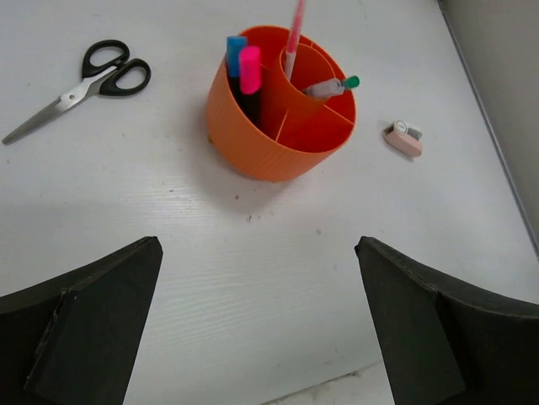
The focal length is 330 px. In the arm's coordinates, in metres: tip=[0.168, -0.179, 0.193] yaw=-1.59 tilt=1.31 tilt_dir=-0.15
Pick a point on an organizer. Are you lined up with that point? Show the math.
Organizer: pixel (301, 130)
Spot straight below the gripper: (177, 294)
Offset right in the image: about 0.106 m
Offset up in the image: about 0.174 m
Image right, in the arm's axes = (cos(yaw), sin(yaw)) = (cos(-1.59), sin(-1.59)) = (-0.019, -1.000)
Image up, in the arm's axes = (-sin(yaw), cos(yaw)) = (1.000, -0.019)
Move = offset right * image right + offset up * image up = 0.106 * (-0.019, -1.000) + 0.174 * (1.000, -0.019) = (0.172, -0.109) m
New position = tip + move = (0.168, -0.179) + (0.172, -0.109) = (0.340, -0.288) m
Distance to move = sqrt(0.172^2 + (-0.109)^2) = 0.204 m
Lined up (within 0.02 m)? 0.204 >= 0.02, so no
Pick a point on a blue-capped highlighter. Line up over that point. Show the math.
Blue-capped highlighter: pixel (237, 44)
Spot straight below the gripper: (177, 294)
Offset right in the image: about 0.008 m
Offset up in the image: about 0.197 m
Image right, in the arm's axes = (cos(yaw), sin(yaw)) = (cos(-1.59), sin(-1.59)) = (-0.019, -1.000)
Image up, in the arm's axes = (-sin(yaw), cos(yaw)) = (1.000, -0.019)
Move = offset right * image right + offset up * image up = 0.008 * (-0.019, -1.000) + 0.197 * (1.000, -0.019) = (0.197, -0.012) m
New position = tip + move = (0.168, -0.179) + (0.197, -0.012) = (0.365, -0.191) m
Distance to move = sqrt(0.197^2 + (-0.012)^2) = 0.197 m
Lined up before the move (within 0.02 m)? 0.197 >= 0.02, so no
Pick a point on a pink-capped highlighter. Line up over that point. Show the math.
Pink-capped highlighter: pixel (249, 55)
Spot straight below the gripper: (177, 294)
Offset right in the image: about 0.017 m
Offset up in the image: about 0.180 m
Image right, in the arm's axes = (cos(yaw), sin(yaw)) = (cos(-1.59), sin(-1.59)) = (-0.019, -1.000)
Image up, in the arm's axes = (-sin(yaw), cos(yaw)) = (1.000, -0.019)
Move = offset right * image right + offset up * image up = 0.017 * (-0.019, -1.000) + 0.180 * (1.000, -0.019) = (0.180, -0.020) m
New position = tip + move = (0.168, -0.179) + (0.180, -0.020) = (0.348, -0.199) m
Distance to move = sqrt(0.180^2 + (-0.020)^2) = 0.181 m
Lined up before the move (within 0.02 m)? 0.181 >= 0.02, so no
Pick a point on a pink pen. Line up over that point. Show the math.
Pink pen: pixel (295, 34)
Spot straight below the gripper: (177, 294)
Offset right in the image: about 0.053 m
Offset up in the image: about 0.207 m
Image right, in the arm's axes = (cos(yaw), sin(yaw)) = (cos(-1.59), sin(-1.59)) = (-0.019, -1.000)
Image up, in the arm's axes = (-sin(yaw), cos(yaw)) = (1.000, -0.019)
Move = offset right * image right + offset up * image up = 0.053 * (-0.019, -1.000) + 0.207 * (1.000, -0.019) = (0.206, -0.057) m
New position = tip + move = (0.168, -0.179) + (0.206, -0.057) = (0.374, -0.236) m
Distance to move = sqrt(0.206^2 + (-0.057)^2) = 0.214 m
Lined up before the move (within 0.02 m)? 0.214 >= 0.02, so no
